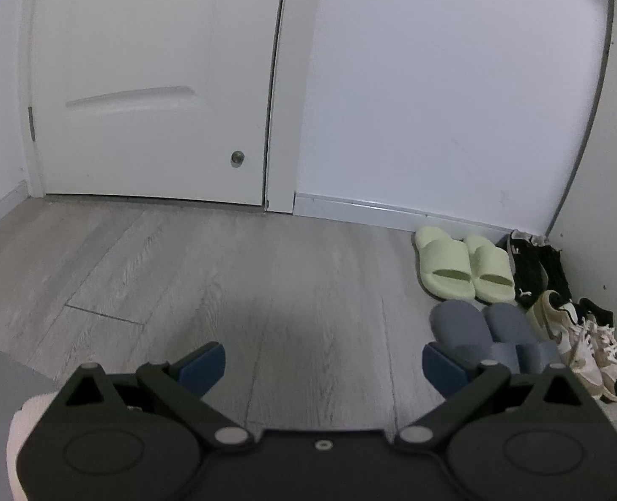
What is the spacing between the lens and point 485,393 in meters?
0.070

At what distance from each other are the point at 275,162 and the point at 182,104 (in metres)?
0.272

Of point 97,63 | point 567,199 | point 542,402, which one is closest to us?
point 542,402

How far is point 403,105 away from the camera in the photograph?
2.080 feet

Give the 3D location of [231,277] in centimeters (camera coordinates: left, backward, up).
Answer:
(14.7, -60.1, -5.0)

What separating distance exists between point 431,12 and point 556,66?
0.339 m

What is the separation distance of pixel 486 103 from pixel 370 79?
27.3cm

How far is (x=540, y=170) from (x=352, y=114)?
1.679 feet

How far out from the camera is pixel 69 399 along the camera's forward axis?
2.49 inches

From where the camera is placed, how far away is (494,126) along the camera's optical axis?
2.040ft

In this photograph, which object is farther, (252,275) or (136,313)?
(252,275)

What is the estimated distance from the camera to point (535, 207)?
719mm

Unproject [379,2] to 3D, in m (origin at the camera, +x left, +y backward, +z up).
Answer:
(-0.135, -0.505, 0.520)

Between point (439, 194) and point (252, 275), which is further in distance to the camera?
point (439, 194)

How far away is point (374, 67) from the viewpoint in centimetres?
59.3

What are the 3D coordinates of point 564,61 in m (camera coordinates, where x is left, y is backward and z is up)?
(-0.607, -0.481, 0.479)

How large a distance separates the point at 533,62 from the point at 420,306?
63.7 centimetres

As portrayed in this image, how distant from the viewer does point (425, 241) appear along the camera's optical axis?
2.421 ft

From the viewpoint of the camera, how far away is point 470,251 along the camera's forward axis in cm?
72.8

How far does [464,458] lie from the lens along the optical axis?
1.80 inches

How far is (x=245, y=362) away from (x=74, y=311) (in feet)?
1.154

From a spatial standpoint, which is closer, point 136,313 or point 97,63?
point 136,313

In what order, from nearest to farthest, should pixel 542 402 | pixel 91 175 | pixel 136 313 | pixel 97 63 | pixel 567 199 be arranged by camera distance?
pixel 542 402, pixel 136 313, pixel 97 63, pixel 567 199, pixel 91 175
